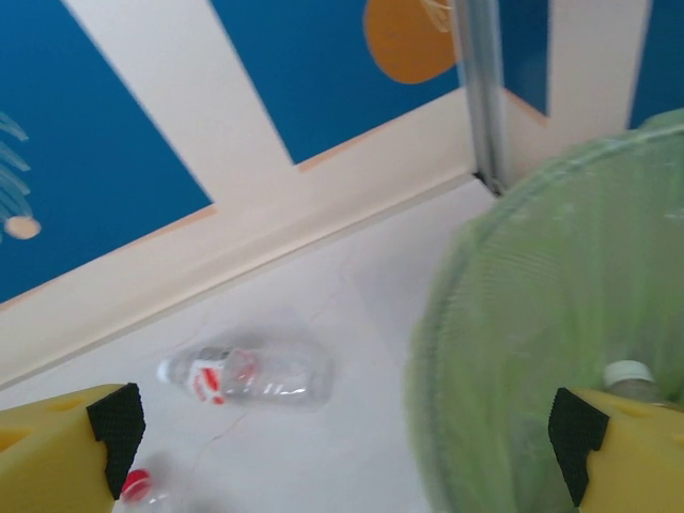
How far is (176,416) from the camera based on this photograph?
531 mm

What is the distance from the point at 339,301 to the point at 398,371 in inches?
5.22

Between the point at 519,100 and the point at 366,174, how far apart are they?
8.83 inches

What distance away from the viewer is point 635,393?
0.29 meters

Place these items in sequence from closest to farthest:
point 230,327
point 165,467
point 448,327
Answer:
point 448,327
point 165,467
point 230,327

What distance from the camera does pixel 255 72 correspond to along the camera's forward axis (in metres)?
0.49

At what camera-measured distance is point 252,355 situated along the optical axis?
479 mm

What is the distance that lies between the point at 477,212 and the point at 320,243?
0.24 m

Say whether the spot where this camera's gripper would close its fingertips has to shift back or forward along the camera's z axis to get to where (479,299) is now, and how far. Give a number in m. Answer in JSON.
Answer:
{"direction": "forward", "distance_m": 0.106}

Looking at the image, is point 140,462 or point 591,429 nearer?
point 591,429

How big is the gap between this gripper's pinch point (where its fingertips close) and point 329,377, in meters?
0.42

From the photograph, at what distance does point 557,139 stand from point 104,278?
25.12 inches

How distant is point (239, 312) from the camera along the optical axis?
61.2 centimetres

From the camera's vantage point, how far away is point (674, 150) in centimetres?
20.1

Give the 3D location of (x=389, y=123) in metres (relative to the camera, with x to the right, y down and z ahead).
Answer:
(0.068, -0.183, 0.575)

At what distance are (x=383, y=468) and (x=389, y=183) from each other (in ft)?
1.30

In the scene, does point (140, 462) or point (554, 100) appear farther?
point (140, 462)

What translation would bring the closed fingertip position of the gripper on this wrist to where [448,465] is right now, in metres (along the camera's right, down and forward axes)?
(0.037, 0.039, 0.052)

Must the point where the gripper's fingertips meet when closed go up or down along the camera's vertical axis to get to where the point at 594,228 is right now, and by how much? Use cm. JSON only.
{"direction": "up", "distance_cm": 4.9}

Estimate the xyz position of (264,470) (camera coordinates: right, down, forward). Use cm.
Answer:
(-8.1, 23.0, 44.8)

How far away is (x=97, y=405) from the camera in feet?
0.26

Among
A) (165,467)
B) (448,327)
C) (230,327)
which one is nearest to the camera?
(448,327)

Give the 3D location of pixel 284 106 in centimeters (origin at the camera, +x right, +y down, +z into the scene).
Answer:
(-6.9, -18.7, 52.2)

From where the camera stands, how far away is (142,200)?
55.7cm

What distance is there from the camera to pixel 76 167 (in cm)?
50.6

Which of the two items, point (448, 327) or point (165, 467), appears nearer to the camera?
point (448, 327)

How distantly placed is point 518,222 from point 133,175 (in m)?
0.49
